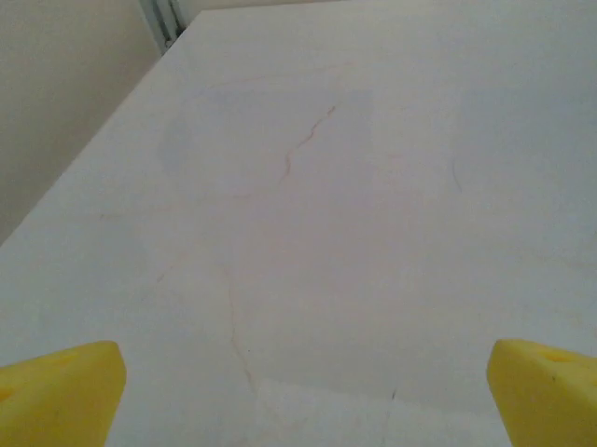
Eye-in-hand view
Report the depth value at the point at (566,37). about 0.312m
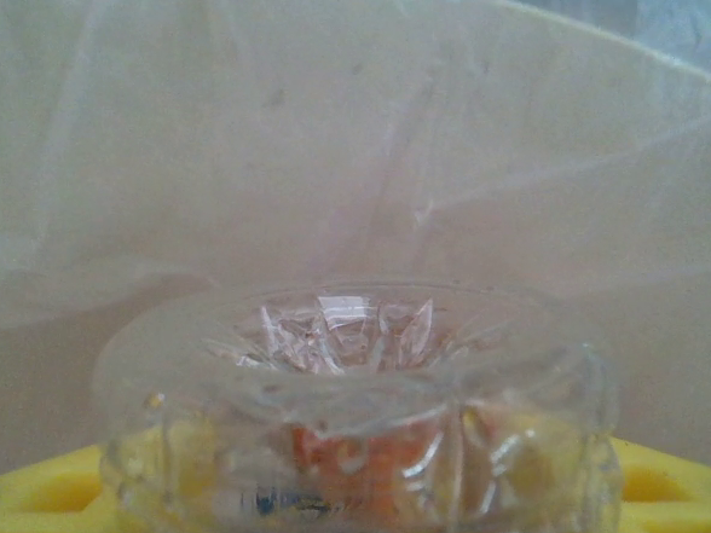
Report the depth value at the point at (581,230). about 0.133m
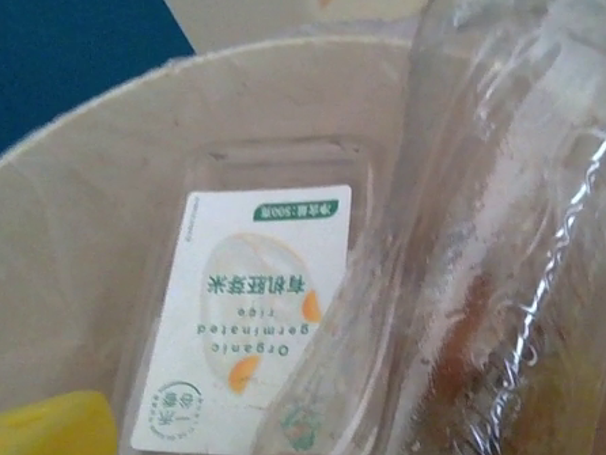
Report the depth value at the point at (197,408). about 0.157m
